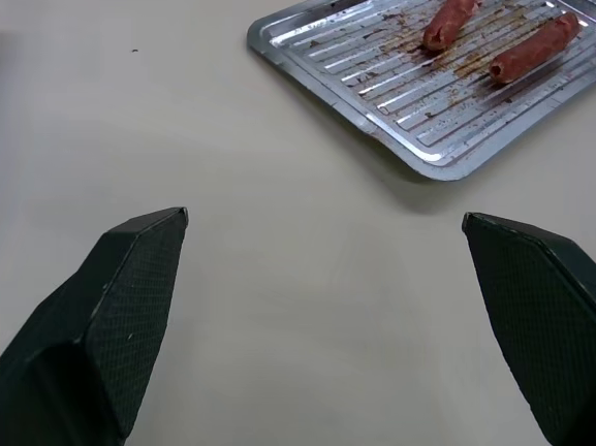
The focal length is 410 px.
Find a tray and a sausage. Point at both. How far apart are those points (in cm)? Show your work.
Tray: pixel (347, 42), depth ~ 23.5 cm
Sausage: pixel (510, 64), depth ~ 21.3 cm
Difference in the image plane ~ 8.6 cm
Depth difference = 23.5 - 21.3 = 2.2 cm
Distance = sqrt(difference in the image plane**2 + depth difference**2) = sqrt(8.6**2 + 2.2**2) = 8.9 cm
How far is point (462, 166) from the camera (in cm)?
16.5
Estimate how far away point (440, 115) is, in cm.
20.4
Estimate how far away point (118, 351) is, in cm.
6.4
